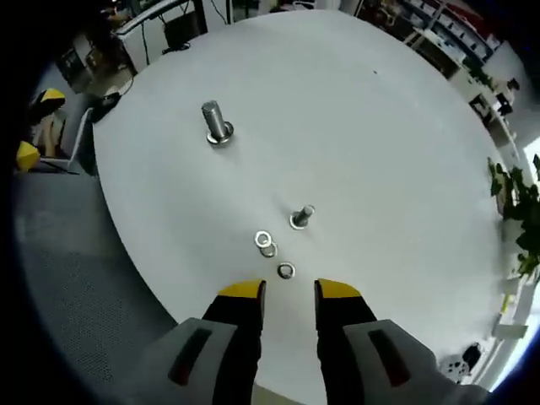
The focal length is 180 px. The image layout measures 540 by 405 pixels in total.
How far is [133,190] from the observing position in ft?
0.63

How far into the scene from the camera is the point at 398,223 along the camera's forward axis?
20.7 cm

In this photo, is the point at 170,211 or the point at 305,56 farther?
the point at 305,56

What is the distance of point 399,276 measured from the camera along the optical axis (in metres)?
0.19

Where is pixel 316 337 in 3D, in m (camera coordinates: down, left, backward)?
(0.162, -0.040, -0.165)

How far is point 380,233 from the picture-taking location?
202mm

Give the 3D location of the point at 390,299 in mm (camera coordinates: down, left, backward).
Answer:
(129, -142, -181)

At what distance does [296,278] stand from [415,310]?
0.665 feet

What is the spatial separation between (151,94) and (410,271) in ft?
1.83

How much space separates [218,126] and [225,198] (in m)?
0.09

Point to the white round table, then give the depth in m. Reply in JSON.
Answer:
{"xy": [380, 143], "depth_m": 0.237}

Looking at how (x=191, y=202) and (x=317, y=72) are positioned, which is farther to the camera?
(x=317, y=72)

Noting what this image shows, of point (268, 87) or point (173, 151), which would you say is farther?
point (268, 87)

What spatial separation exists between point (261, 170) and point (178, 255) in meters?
0.14

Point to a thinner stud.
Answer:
[302, 217]

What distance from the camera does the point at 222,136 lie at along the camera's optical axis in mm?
201

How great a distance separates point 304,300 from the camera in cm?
17.7

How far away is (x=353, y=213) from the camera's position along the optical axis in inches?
8.11

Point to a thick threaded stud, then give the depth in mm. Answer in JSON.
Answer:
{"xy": [215, 124], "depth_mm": 180}

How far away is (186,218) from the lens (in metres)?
0.19
